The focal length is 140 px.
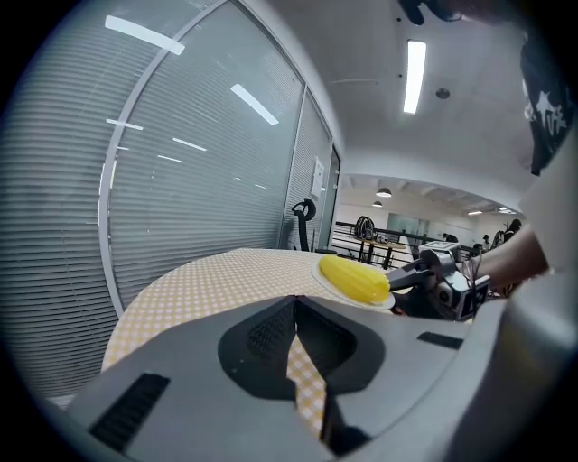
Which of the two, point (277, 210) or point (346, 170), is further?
point (346, 170)

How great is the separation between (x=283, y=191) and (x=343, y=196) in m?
4.179

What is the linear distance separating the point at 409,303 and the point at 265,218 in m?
0.909

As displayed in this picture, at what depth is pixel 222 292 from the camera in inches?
12.29

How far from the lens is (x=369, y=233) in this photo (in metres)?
2.100

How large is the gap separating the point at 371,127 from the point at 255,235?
11.617 feet

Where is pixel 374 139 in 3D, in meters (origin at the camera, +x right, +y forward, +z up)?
(1.890, 2.464, 2.076)

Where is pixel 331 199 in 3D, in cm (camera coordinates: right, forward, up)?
(87.3, 279.0, 65.9)

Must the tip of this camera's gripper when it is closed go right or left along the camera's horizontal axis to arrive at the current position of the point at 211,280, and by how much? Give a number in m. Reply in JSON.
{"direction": "left", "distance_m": 0.241}

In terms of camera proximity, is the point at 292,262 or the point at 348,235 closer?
the point at 292,262

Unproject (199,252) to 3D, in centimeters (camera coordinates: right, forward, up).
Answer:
(-43.5, 57.5, -10.2)

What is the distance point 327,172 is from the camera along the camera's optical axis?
200.4cm

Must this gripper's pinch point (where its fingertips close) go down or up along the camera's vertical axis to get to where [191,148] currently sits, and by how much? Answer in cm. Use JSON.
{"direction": "up", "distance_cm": 39.8}

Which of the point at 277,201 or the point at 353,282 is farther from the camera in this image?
the point at 277,201

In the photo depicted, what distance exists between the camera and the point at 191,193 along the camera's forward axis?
50.1 cm

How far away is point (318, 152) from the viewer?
158.4 centimetres

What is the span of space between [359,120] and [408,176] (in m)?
1.723

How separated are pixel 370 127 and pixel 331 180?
1.691 metres

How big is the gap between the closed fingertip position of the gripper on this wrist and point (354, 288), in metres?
0.113

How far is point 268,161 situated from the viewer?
34.34 inches

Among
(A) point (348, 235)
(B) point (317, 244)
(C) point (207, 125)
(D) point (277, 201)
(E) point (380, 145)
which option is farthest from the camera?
(A) point (348, 235)

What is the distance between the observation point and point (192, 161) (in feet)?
1.536

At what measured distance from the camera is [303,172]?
1.342 m

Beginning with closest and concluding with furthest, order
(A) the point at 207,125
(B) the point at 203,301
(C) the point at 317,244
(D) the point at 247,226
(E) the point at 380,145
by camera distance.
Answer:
(B) the point at 203,301, (A) the point at 207,125, (D) the point at 247,226, (C) the point at 317,244, (E) the point at 380,145

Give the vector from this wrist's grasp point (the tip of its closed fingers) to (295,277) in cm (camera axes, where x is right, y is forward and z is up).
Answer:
(1.0, 36.1, -11.3)

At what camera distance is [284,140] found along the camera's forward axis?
37.85 inches

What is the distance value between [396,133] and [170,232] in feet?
12.919
